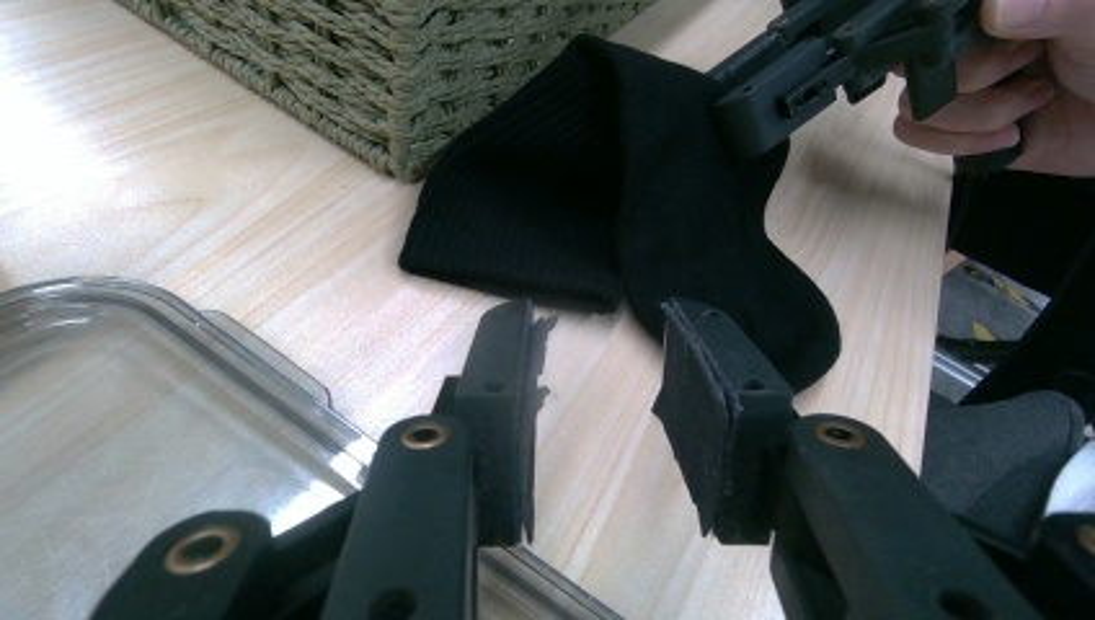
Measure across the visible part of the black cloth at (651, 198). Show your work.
Physical size ≈ 7.9 cm
Edges: (620, 300), (690, 70)
Size in pixels = √((690 - 620)² + (300 - 70)²) = 240 px
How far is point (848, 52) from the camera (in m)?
0.18
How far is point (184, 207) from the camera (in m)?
0.17
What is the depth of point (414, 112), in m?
0.18
